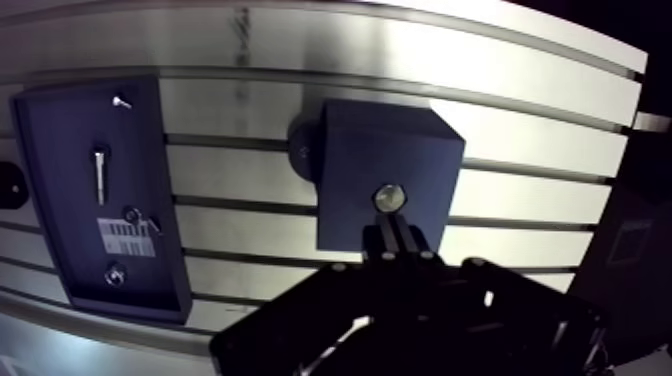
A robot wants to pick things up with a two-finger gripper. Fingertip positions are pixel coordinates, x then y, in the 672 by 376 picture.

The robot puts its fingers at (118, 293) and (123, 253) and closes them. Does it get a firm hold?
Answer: No

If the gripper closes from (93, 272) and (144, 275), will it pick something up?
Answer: Yes

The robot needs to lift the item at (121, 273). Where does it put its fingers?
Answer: [[91, 275], [147, 271]]

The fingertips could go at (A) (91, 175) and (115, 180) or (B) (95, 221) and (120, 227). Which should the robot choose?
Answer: A

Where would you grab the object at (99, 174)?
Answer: [[91, 171], [116, 176]]

